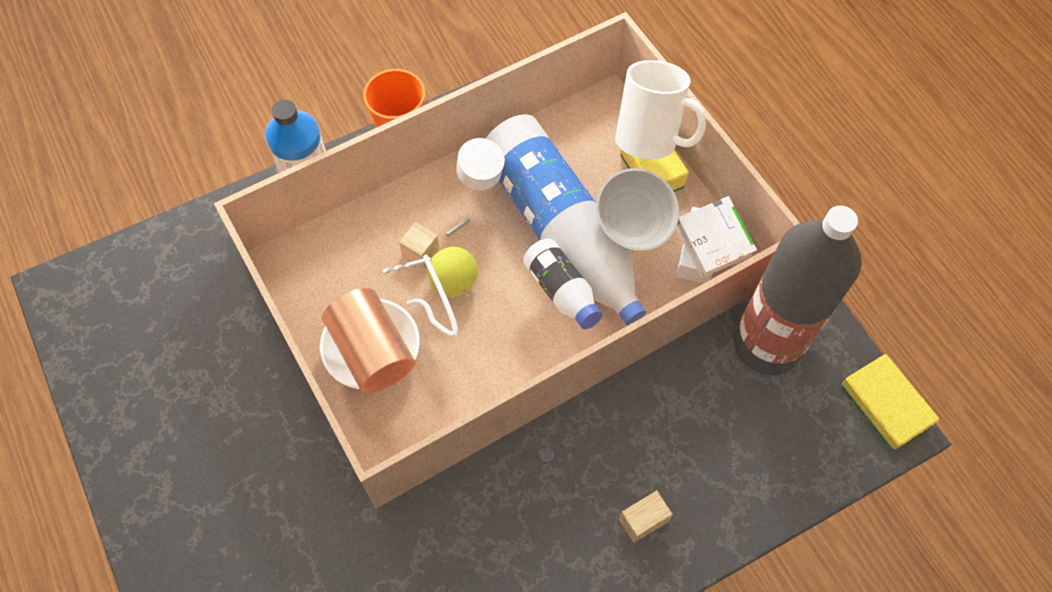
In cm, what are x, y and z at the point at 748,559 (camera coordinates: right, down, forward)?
(25.6, 30.4, 110.9)

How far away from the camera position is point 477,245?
1283 millimetres

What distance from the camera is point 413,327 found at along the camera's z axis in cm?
119.4

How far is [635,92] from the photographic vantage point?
1.174m

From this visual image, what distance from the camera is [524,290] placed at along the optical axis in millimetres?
1255

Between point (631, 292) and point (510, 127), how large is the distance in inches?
10.71

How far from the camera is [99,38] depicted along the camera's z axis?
96.27 inches

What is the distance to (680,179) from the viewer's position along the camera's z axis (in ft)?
4.254

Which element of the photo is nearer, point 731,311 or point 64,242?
point 731,311

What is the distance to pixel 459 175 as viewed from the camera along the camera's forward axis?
4.060 feet

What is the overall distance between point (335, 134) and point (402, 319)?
122.8cm

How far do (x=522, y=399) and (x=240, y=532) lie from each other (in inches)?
14.34

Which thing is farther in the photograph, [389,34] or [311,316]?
[389,34]

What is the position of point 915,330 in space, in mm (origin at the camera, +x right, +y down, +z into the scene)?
(854, 77, 2109)

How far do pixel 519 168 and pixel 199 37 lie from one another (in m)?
1.541

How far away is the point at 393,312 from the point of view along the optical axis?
1.213m

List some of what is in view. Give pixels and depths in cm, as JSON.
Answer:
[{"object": "mug", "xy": [368, 340], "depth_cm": 109.6}]

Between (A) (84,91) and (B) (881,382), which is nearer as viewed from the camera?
(B) (881,382)
